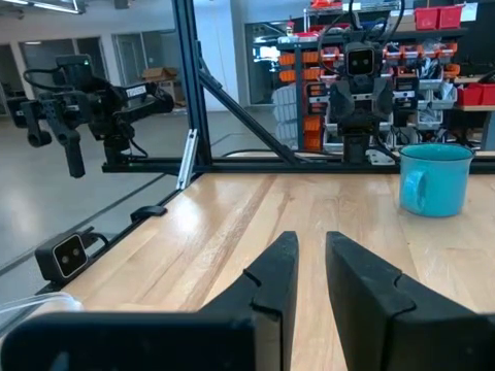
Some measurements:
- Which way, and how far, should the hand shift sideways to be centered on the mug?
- 21.7 cm to the right
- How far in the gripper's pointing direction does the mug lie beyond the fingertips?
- ~36.8 cm
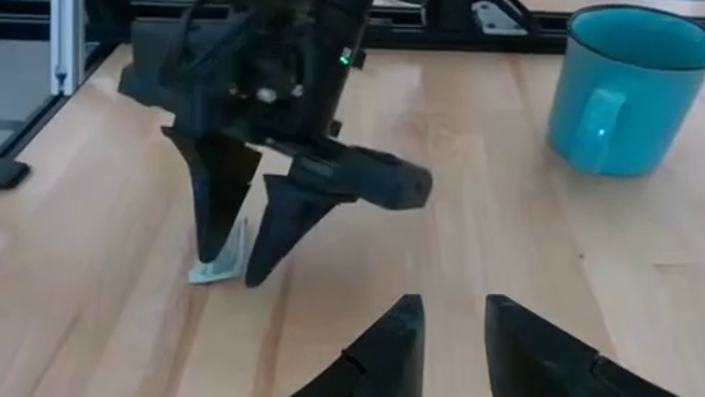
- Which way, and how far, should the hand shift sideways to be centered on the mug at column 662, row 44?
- 18.8 cm to the right
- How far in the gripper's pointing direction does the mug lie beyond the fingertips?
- ~30.2 cm
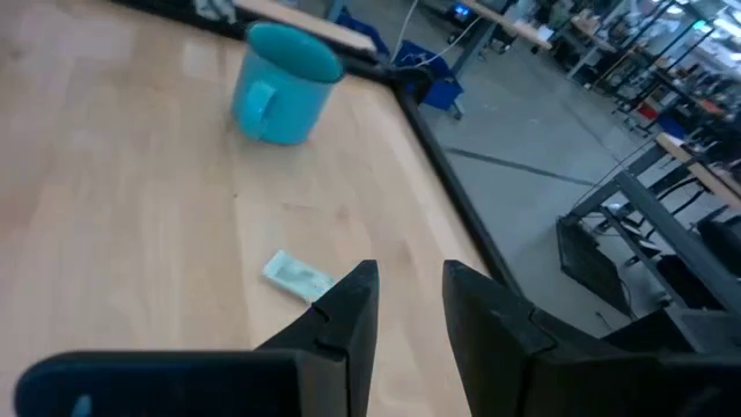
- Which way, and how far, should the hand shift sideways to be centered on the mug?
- 8.4 cm to the left
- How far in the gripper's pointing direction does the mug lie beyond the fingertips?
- ~29.5 cm
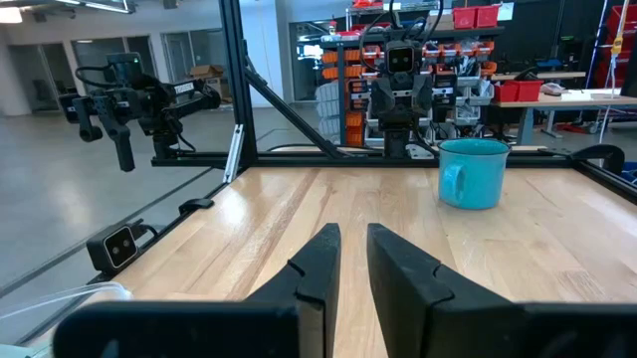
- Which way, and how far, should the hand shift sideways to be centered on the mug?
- 22.7 cm to the right
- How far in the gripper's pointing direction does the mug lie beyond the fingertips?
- ~36.6 cm
